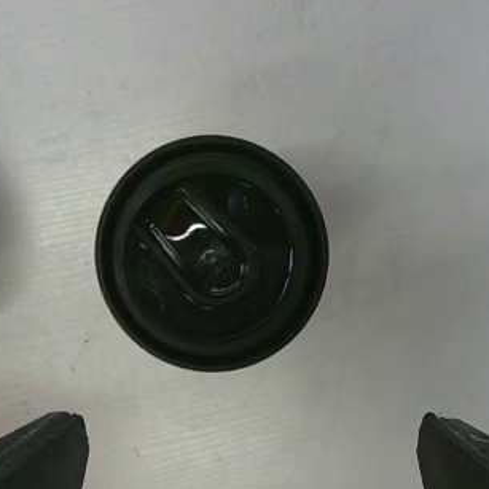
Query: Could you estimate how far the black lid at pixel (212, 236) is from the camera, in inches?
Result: Maybe 8.9 inches.
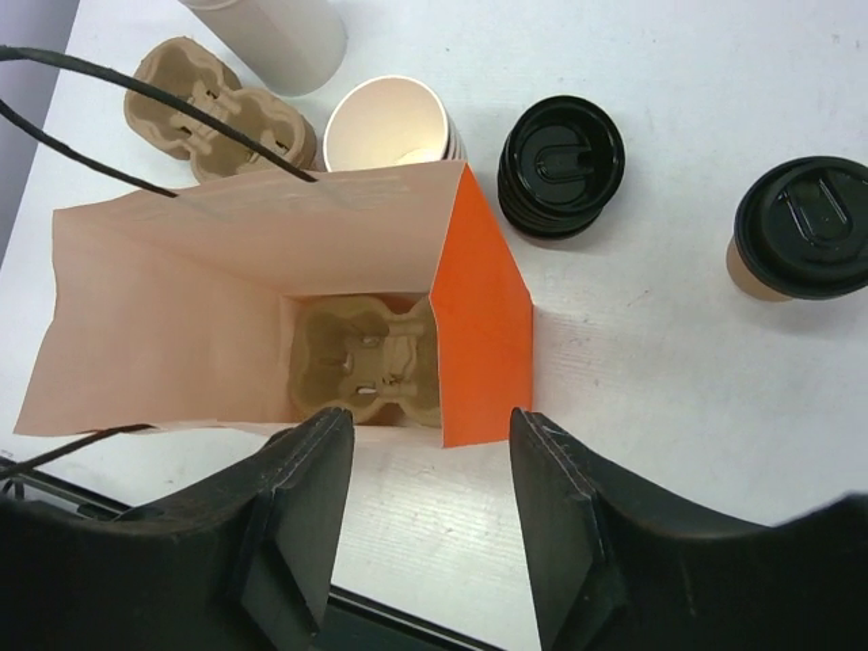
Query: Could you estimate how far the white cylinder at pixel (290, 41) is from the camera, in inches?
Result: Maybe 19.1 inches.
